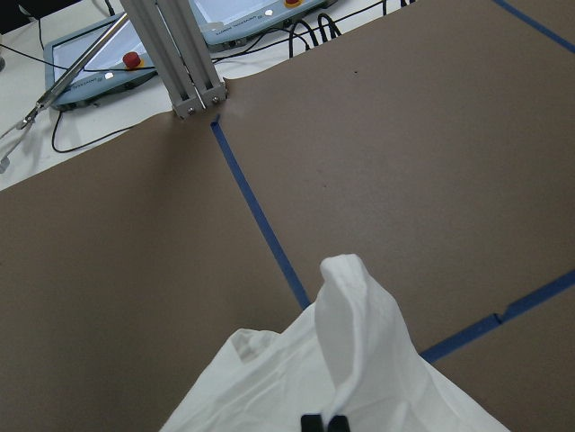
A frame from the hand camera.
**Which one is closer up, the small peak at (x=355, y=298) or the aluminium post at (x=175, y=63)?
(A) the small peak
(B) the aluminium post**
(A) the small peak

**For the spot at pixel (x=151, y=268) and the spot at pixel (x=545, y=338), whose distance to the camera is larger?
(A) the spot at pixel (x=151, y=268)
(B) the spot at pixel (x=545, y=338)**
(A) the spot at pixel (x=151, y=268)

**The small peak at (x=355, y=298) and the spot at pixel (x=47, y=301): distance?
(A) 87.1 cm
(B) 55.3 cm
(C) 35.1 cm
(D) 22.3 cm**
(C) 35.1 cm

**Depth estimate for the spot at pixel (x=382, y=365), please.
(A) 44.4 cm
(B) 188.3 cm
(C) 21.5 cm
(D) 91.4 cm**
(C) 21.5 cm

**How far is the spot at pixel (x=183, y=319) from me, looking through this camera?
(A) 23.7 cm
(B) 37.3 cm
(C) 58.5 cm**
(B) 37.3 cm

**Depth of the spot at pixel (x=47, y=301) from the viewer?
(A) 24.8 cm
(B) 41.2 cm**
(B) 41.2 cm

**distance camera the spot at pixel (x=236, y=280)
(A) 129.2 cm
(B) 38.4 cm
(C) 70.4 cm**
(B) 38.4 cm

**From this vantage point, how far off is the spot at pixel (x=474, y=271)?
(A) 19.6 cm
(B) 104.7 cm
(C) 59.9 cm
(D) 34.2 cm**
(D) 34.2 cm

